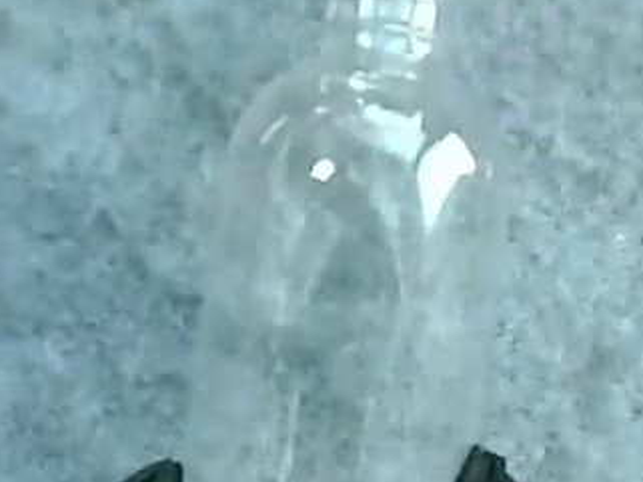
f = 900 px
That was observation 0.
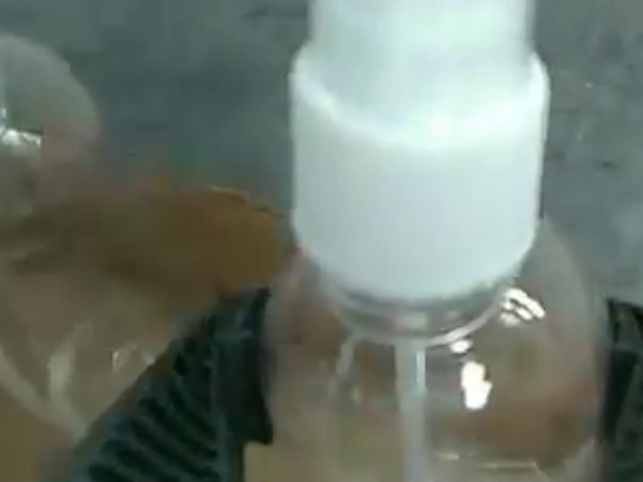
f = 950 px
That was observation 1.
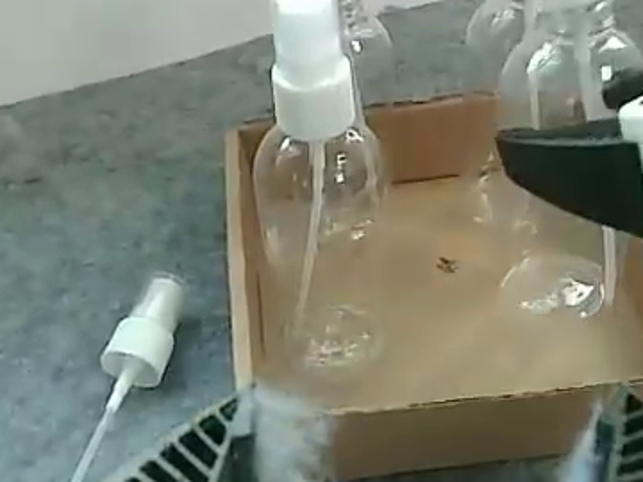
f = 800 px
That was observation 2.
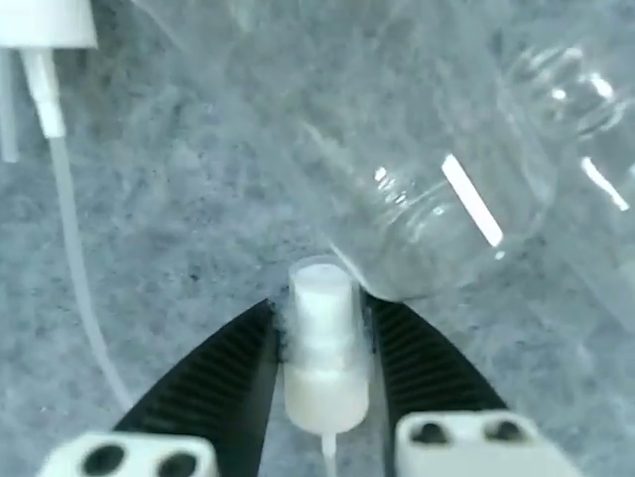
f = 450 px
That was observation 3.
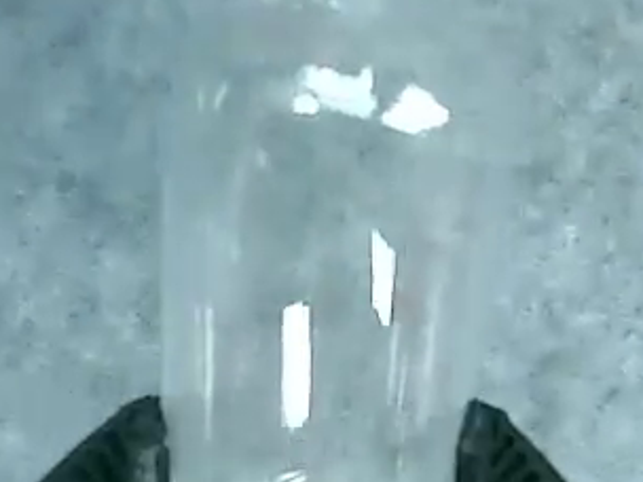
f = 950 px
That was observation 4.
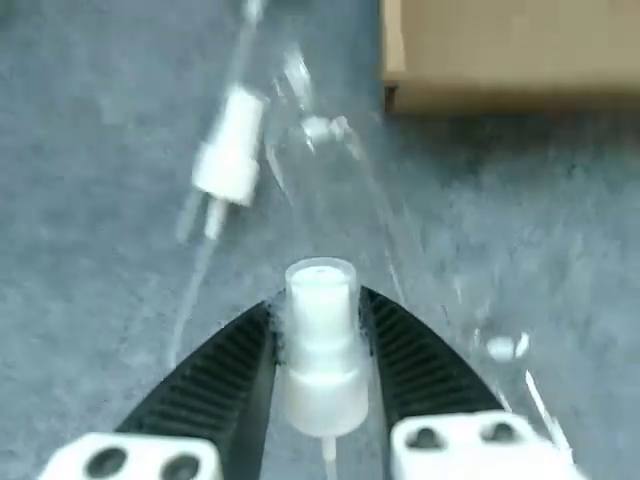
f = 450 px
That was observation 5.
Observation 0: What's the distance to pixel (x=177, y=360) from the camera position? About 0.137 m.
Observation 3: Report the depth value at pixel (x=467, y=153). About 0.103 m.
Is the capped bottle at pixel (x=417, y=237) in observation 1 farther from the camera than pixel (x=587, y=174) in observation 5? No.
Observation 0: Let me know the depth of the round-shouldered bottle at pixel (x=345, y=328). About 0.137 m.
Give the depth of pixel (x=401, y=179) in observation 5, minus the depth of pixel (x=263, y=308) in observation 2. -0.127 m.
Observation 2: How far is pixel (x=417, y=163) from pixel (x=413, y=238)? About 0.038 m.
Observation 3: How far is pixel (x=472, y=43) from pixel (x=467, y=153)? About 0.023 m.
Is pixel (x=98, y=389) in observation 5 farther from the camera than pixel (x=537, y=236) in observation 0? Yes.
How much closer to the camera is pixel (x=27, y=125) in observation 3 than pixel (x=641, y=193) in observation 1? 0.099 m.
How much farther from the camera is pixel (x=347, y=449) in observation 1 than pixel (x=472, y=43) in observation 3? 0.027 m.
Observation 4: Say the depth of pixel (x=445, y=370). About 0.157 m.
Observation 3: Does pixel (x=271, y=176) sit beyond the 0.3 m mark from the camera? No.
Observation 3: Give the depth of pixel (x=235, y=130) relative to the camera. About 0.102 m.
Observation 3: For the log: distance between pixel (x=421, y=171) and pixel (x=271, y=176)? About 0.035 m.
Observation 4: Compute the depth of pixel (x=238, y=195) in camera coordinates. About 0.147 m.
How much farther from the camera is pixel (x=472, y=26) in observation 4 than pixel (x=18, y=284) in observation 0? 0.029 m.
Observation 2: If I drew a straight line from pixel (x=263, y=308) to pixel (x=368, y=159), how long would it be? About 0.093 m.
